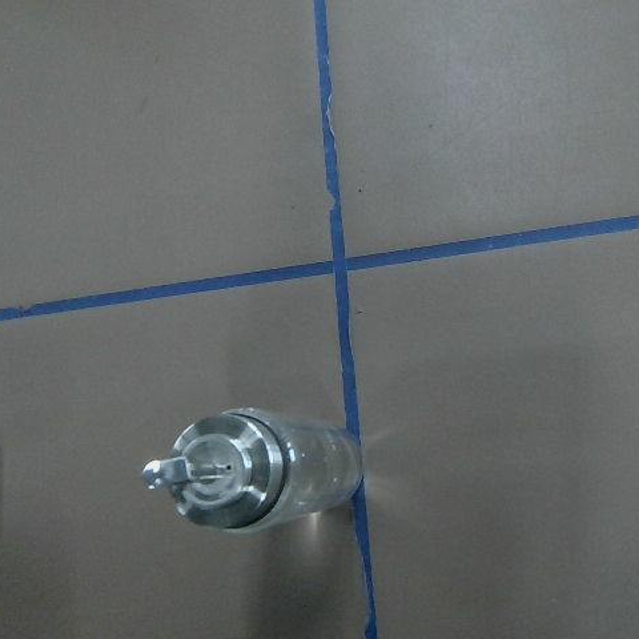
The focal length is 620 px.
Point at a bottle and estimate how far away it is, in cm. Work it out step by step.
Pixel: (246, 469)
Edges: (234, 410), (270, 524)
Span in pixels = √((270 − 234)² + (524 − 410)²) = 120 px
Physical span ≈ 5.7 cm
Depth = focal length × physical span ÷ span in pixels = 620 × 5.7 ÷ 120 = 29.4 cm
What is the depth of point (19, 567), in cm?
45.7
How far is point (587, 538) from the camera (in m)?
0.404
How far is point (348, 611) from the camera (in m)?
0.417
